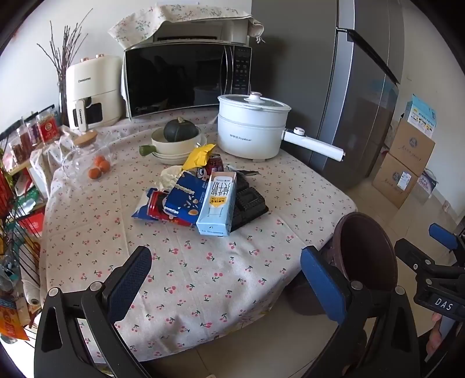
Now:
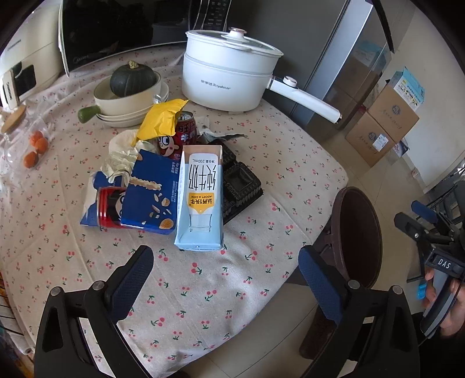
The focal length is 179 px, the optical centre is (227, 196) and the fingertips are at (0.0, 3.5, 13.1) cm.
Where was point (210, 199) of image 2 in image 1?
[223, 200]
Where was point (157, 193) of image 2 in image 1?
[190, 195]
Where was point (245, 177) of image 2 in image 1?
[253, 195]
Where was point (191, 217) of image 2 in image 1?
[210, 209]
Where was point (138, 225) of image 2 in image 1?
[175, 209]
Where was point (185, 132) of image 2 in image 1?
[214, 166]
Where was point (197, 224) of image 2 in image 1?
[212, 212]
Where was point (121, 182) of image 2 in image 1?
[168, 191]
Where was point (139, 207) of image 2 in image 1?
[177, 199]
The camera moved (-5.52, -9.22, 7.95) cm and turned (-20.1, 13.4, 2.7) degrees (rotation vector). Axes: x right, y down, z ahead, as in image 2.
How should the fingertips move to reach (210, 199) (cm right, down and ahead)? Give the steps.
Match in image 1: (223, 200)
Lens distortion: small
With the camera's turn undone = (223, 200) rotated by (20.1, -13.4, -2.7) degrees = (177, 135)
Disparity in y = 135 − 199 = -64 px
Pixels from centre = 135 − 196 = -61 px
Depth = (focal length × move down − pixels from centre × move ahead) ÷ disparity = (179 × (-9.22) − (-61) × 7.95) ÷ (-64) = (-1650.38 − (-484.95)) ÷ (-64) = -1165.43 ÷ (-64) = 18.2 cm
Right of the camera = (x − centre x) × depth ÷ focal length = (210 − 227) × 18.2 ÷ 179 = -1.7 cm
Down from the camera = (y − centre y) × depth ÷ focal length = (199 − 196) × 18.2 ÷ 179 = 0.3 cm
Offset = (right, down, depth) − fingertips = (-1.7, 0.3, 18.2) − (0.0, 3.5, 13.1) = (-1.7, -3.2, 5.1) cm
Would the fingertips close on that exact spot? no
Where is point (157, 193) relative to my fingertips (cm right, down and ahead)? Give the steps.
Match in image 1: (190, 195)
Lens distortion: small
With the camera's turn undone = (190, 195) rotated by (20.1, -13.4, -2.7) degrees = (137, 129)
Disparity in y = 129 − 193 = -64 px
Pixels from centre = 129 − 196 = -67 px
Depth = (focal length × move down − pixels from centre × move ahead) ÷ disparity = (179 × (-9.22) − (-67) × 7.95) ÷ (-64) = (-1650.38 − (-532.65)) ÷ (-64) = -1117.73 ÷ (-64) = 17.5 cm
Right of the camera ≈ -7.3 cm
Down from the camera ≈ -0.3 cm
Offset = (right, down, depth) − fingertips = (-7.3, -0.3, 17.5) − (0.0, 3.5, 13.1) = (-7.3, -3.8, 4.4) cm
Would the fingertips close on that exact spot? no
